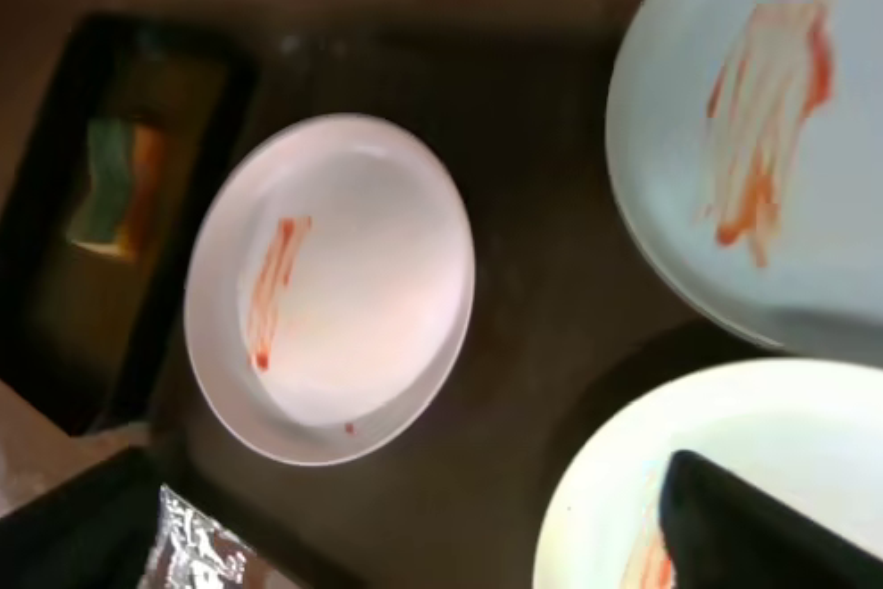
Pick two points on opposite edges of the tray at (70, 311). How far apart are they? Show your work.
Physical size ≈ 28.4 cm
Edges: (39, 407), (173, 25)
Size in pixels = √((173 − 39)² + (407 − 25)²) = 405 px
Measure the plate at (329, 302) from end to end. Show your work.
Physical size ≈ 19.0 cm
Edges: (291, 463), (369, 118)
Size in pixels = √((369 − 291)² + (463 − 118)²) = 354 px
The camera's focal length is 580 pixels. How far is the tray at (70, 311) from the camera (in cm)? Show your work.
Distance from the camera = focal length × physical size ÷ size in pixels = 580 × 28.4 ÷ 405 = 40.7 cm
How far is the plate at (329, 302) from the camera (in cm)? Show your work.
Distance from the camera = focal length × physical size ÷ size in pixels = 580 × 19.0 ÷ 354 = 31.1 cm
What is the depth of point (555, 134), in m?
0.29
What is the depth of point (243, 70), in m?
0.37
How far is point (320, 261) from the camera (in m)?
0.34
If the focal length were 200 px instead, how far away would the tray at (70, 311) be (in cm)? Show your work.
Distance from the camera = focal length × physical size ÷ size in pixels = 200 × 28.4 ÷ 405 = 14.0 cm
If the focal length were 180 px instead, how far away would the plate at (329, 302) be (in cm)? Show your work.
Distance from the camera = focal length × physical size ÷ size in pixels = 180 × 19.0 ÷ 354 = 9.7 cm
